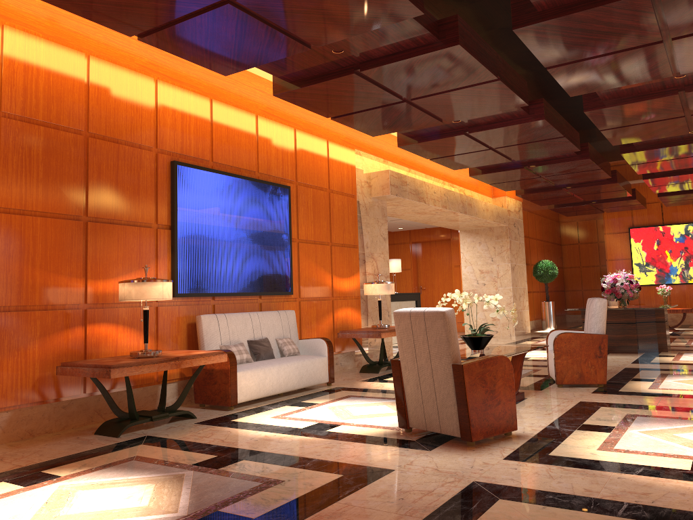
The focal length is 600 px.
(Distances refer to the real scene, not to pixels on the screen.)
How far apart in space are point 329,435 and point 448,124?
16.2 ft

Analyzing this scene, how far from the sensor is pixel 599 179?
1211 centimetres

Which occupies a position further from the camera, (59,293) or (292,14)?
(59,293)

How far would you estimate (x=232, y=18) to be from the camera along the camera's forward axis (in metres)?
4.74

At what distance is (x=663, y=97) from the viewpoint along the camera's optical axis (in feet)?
23.2

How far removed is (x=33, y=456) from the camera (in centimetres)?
434

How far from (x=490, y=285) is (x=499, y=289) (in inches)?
9.7

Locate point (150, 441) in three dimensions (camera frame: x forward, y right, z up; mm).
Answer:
(4683, -1530, -1601)

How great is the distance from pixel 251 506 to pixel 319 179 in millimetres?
6076

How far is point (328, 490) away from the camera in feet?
10.9

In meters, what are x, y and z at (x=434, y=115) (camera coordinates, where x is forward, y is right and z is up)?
(7.56, 1.10, 1.52)

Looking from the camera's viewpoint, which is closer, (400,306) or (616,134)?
(616,134)

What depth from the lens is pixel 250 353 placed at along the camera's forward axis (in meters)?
6.71

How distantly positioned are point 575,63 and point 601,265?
15.9 meters

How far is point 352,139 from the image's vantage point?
9.68 meters

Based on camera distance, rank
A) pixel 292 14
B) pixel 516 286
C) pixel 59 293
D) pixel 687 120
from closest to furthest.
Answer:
pixel 292 14
pixel 59 293
pixel 687 120
pixel 516 286

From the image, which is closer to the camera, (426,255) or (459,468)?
(459,468)

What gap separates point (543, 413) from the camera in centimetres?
522

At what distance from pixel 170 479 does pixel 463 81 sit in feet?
15.4

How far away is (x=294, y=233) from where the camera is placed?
814cm

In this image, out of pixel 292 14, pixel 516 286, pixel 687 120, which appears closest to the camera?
pixel 292 14

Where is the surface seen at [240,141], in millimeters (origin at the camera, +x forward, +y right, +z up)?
(7385, -1304, 1167)

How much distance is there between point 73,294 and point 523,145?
21.8 ft
